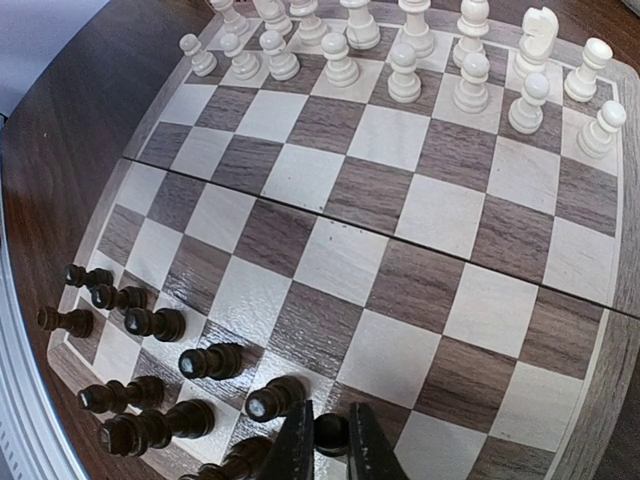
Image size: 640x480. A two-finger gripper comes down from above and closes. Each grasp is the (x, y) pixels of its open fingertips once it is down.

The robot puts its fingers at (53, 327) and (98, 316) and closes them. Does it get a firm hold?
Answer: Yes

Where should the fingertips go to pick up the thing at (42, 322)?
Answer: [[75, 347], [77, 300]]

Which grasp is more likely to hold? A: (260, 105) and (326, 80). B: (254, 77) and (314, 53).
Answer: B

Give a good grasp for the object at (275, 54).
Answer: [[278, 85], [287, 44]]

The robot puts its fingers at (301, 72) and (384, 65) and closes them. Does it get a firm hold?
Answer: Yes

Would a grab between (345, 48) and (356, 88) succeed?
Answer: Yes

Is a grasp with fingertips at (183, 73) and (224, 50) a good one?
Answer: Yes

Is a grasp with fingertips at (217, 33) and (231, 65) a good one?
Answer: No

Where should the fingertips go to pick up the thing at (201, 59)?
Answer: [[179, 85], [228, 37]]

